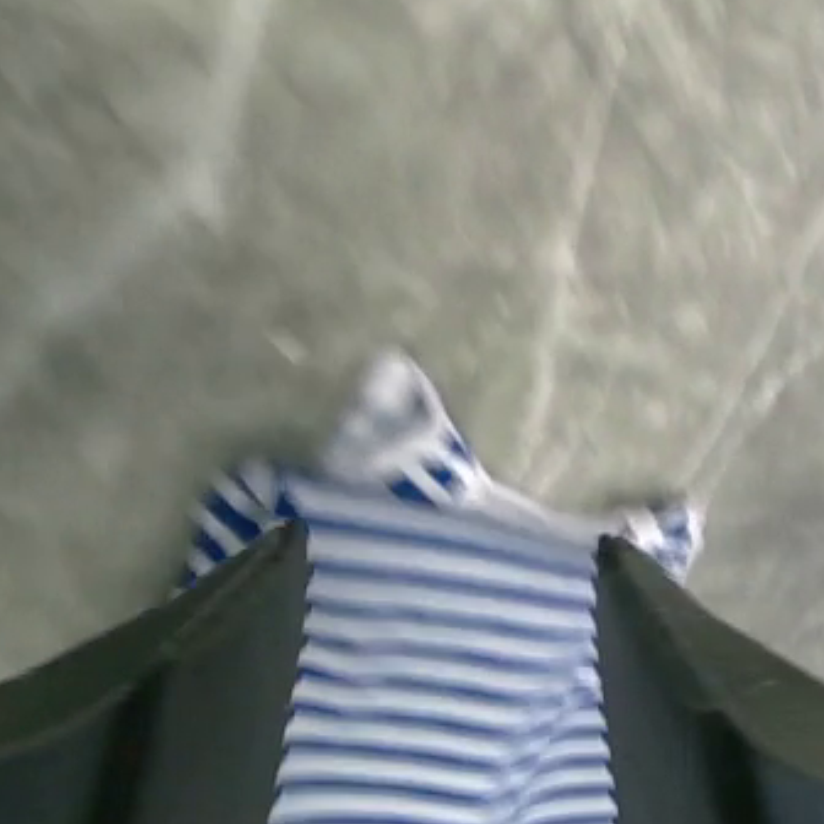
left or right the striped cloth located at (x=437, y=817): Left
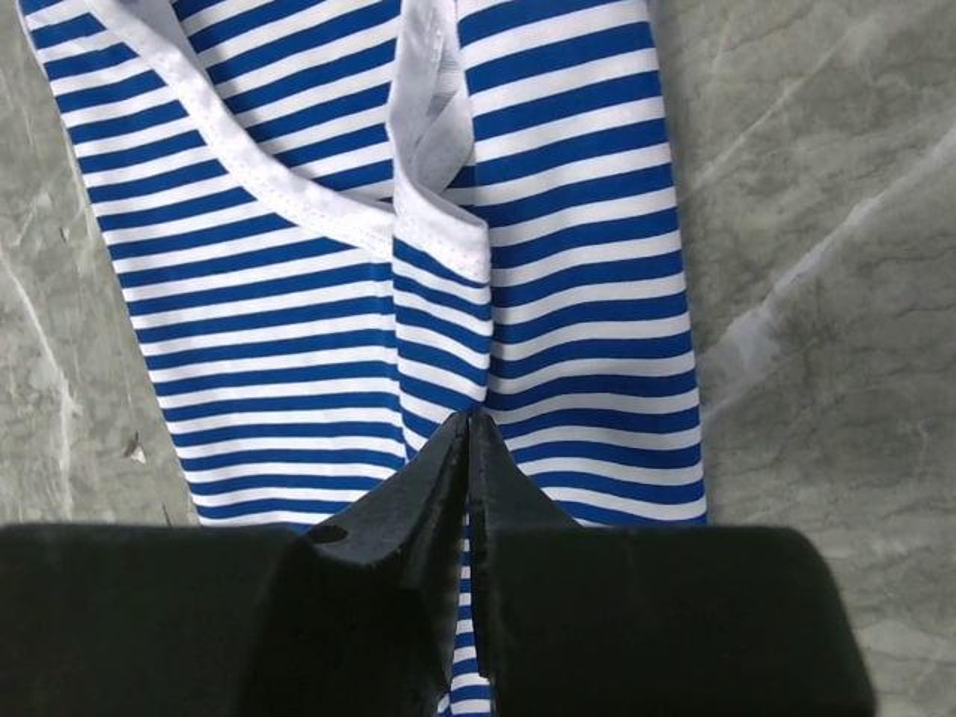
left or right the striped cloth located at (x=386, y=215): Left
